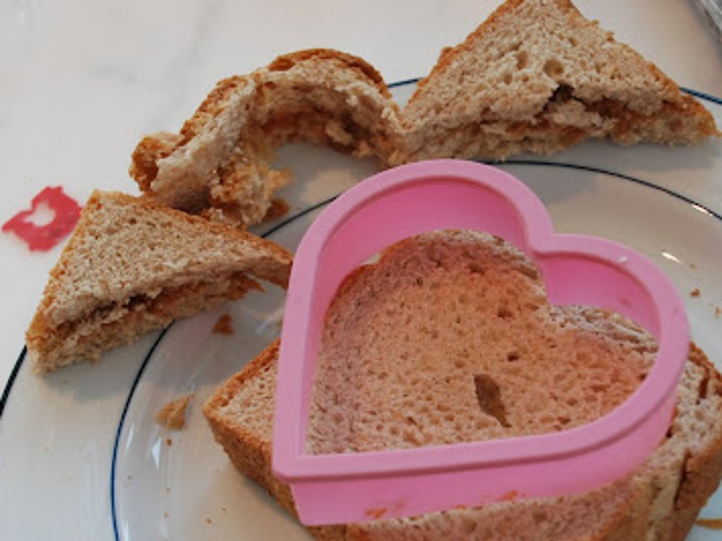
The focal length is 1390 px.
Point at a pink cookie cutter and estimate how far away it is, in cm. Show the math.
Location: (493, 458)
Endpoints: (277, 385), (684, 316)
Size in pixels = √((684 − 277)² + (385 − 316)²) = 413 px
Physical size ≈ 8.9 cm
Distance = focal length × physical size / size in pixels = 1390 × 8.9 / 413 = 30.0 cm
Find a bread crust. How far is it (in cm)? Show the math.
Location: (544, 90)
Endpoints: (413, 94), (694, 98)
Size in pixels = √((694 − 413)² + (98 − 94)²) = 281 px
Physical size ≈ 7.2 cm
Distance = focal length × physical size / size in pixels = 1390 × 7.2 / 281 = 35.6 cm
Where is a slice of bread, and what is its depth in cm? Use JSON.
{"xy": [480, 387], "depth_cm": 32.3}
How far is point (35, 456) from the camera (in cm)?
33.2
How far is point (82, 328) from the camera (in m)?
0.34
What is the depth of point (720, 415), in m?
0.31
